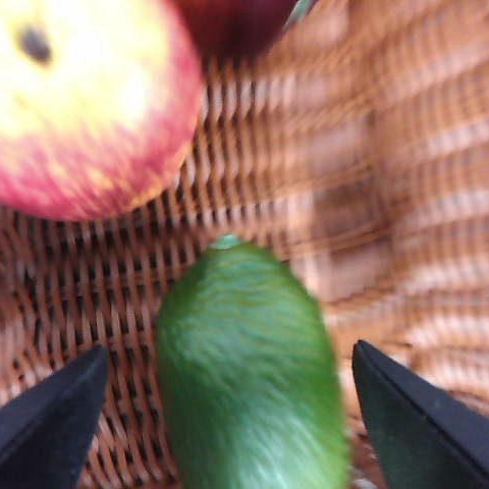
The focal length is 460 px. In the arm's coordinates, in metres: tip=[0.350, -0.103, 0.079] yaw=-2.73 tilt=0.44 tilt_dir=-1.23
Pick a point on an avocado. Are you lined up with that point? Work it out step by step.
Avocado: at (250, 372)
Where the gripper would land: (235, 356)
Offset right in the picture ≈ 0.003 m
Offset up in the picture ≈ -0.003 m
Picture right, in the arm's axes = (cos(yaw), sin(yaw)) = (cos(-2.73), sin(-2.73)) = (-0.916, -0.400)
Picture up, in the arm's axes = (-sin(yaw), cos(yaw)) = (0.400, -0.916)
Move = offset right * picture right + offset up * picture up = 0.003 * (-0.916, -0.400) + (-0.003) * (0.400, -0.916) = (-0.004, 0.002) m
Target = tip + move = (0.350, -0.103) + (-0.004, 0.002) = (0.346, -0.101) m
Distance to move = sqrt((-0.004)^2 + 0.002^2) = 0.004 m
Lined up (within 0.02 m)? 0.004 < 0.02, so yes
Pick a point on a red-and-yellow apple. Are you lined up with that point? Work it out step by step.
Red-and-yellow apple: at (42, 102)
Where the gripper would land: (235, 356)
Offset right in the picture ≈ -0.043 m
Offset up in the picture ≈ 0.059 m
Picture right, in the arm's axes = (cos(yaw), sin(yaw)) = (cos(-2.73), sin(-2.73)) = (-0.916, -0.400)
Picture up, in the arm's axes = (-sin(yaw), cos(yaw)) = (0.400, -0.916)
Move = offset right * picture right + offset up * picture up = -0.043 * (-0.916, -0.400) + 0.059 * (0.400, -0.916) = (0.063, -0.037) m
Target = tip + move = (0.350, -0.103) + (0.063, -0.037) = (0.413, -0.140) m
Distance to move = sqrt(0.063^2 + (-0.037)^2) = 0.073 m
Lined up (within 0.02 m)? 0.073 >= 0.02, so no
